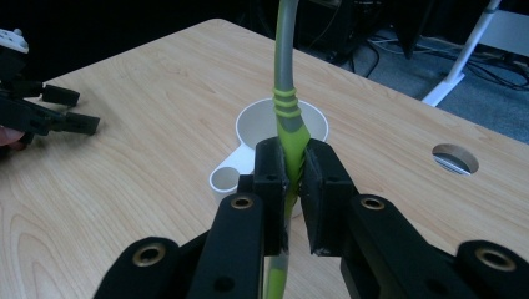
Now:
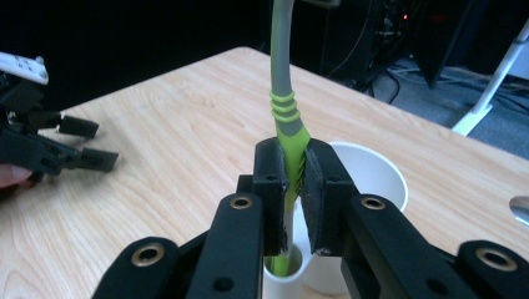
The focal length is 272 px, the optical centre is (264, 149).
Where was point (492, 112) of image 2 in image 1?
[464, 81]
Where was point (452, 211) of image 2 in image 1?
[385, 157]
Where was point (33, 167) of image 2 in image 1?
[22, 128]
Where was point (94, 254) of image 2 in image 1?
[83, 199]
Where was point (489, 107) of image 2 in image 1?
[461, 76]
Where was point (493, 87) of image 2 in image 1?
[464, 57]
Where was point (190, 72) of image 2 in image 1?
[165, 44]
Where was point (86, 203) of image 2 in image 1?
[74, 161]
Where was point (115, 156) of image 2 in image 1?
[97, 120]
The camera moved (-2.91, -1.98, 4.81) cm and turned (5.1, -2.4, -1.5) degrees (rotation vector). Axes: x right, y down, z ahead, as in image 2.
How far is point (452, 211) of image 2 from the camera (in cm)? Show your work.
In image 1: (385, 157)
Lens distortion: small
Without the rotation = (385, 157) rotated by (-5.1, 2.4, 1.5) degrees = (399, 185)
Shift in x = 399 - 452 = -53 px
Pixels from centre = 399 - 264 = 135 px
Depth = (focal length * move right - pixels from centre * move ahead) / shift = (272 * (-2.91) - 135 * 4.81) / (-53) = (-791.52 - 649.35) / (-53) = -1440.87 / (-53) = 27.2 cm
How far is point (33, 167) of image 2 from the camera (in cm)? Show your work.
In image 1: (22, 128)
Lens distortion: small
Without the rotation = (22, 128) rotated by (-5.1, 2.4, 1.5) degrees = (43, 147)
Shift in y = 147 - 167 = -20 px
Pixels from centre = 147 - 149 = -2 px
Depth = (focal length * move down - pixels from centre * move ahead) / shift = (272 * (-1.98) - (-2) * 4.81) / (-20) = (-538.56 - (-9.62)) / (-20) = -528.94 / (-20) = 26.4 cm
